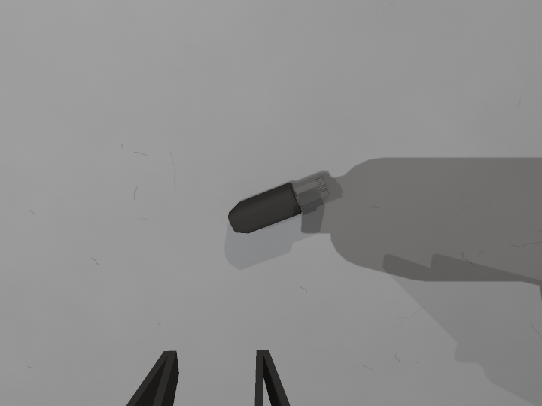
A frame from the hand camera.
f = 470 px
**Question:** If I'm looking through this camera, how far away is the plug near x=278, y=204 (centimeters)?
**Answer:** around 21.4 cm

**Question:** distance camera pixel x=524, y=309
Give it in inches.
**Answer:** around 10.1 in

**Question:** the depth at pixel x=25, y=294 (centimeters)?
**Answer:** around 25.2 cm

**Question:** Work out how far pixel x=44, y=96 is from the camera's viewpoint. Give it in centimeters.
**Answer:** around 20.8 cm

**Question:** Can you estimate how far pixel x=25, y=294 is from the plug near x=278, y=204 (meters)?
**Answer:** around 0.150 m

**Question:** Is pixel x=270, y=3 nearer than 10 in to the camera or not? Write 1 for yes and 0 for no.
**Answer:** 1

